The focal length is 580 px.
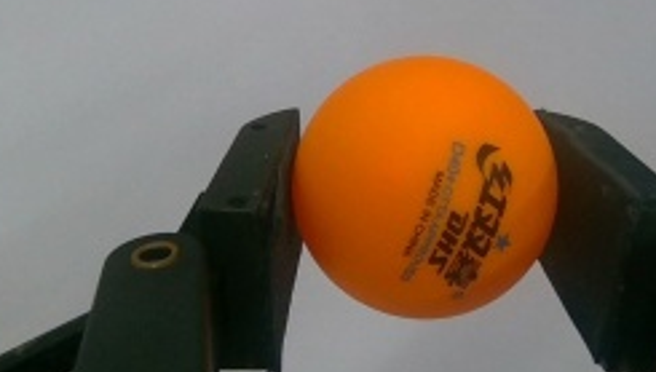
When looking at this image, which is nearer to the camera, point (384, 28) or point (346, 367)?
point (346, 367)

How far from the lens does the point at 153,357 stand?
0.187 feet

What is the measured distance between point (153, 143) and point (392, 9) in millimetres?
140

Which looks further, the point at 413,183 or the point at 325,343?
the point at 325,343

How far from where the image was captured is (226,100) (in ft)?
0.863

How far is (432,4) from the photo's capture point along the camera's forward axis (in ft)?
0.997

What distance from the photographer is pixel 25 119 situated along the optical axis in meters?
0.251

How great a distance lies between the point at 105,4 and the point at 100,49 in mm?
30

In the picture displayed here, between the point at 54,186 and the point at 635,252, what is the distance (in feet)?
0.728

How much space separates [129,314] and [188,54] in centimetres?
22.8

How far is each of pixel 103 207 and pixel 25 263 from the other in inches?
1.31

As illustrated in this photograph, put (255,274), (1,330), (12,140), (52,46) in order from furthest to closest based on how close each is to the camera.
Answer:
(52,46) → (12,140) → (1,330) → (255,274)

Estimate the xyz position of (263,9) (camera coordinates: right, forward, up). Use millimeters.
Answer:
(-32, 292, 90)

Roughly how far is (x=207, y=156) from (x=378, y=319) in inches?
3.85

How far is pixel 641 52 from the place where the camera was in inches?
11.83

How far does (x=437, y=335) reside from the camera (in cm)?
21.8

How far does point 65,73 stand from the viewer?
0.264 metres

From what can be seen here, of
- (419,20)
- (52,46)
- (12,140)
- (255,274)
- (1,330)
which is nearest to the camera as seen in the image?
(255,274)

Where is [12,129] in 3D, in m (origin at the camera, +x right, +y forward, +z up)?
(-0.132, 0.249, 0.024)

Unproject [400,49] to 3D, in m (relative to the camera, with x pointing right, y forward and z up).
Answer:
(0.036, 0.286, 0.068)

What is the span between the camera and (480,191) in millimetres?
79

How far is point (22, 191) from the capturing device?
9.26 inches

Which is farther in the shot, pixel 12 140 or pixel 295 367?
pixel 12 140
